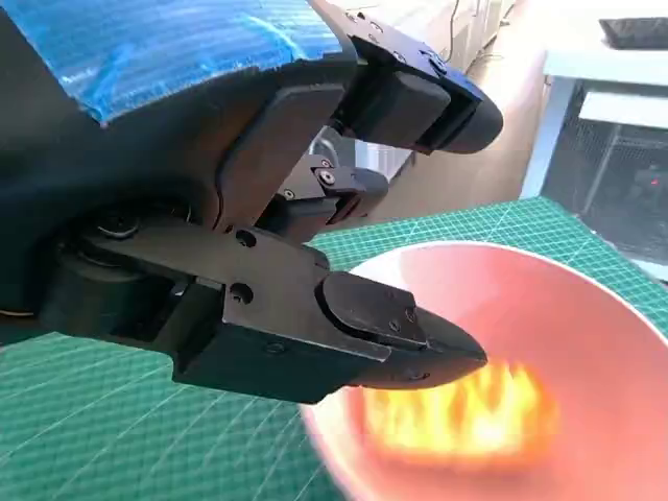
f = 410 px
1. What's the depth of the spot at (347, 252) in this frame in mm? No need to be exact.
Somewhere near 434 millimetres.
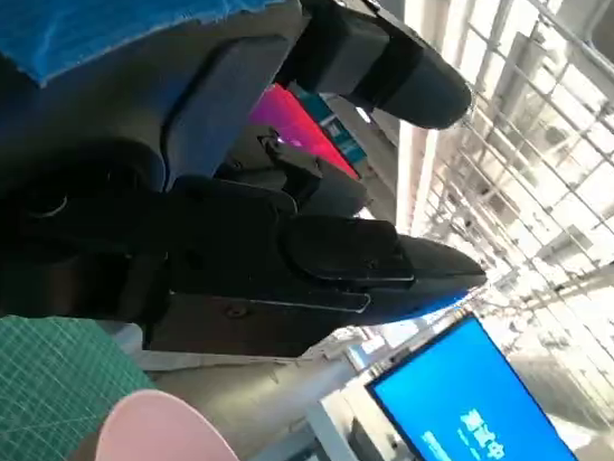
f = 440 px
2. What's the depth of the spot at (294, 441) in this frame in mm? No need to be exact.
Somewhere near 1166 millimetres.
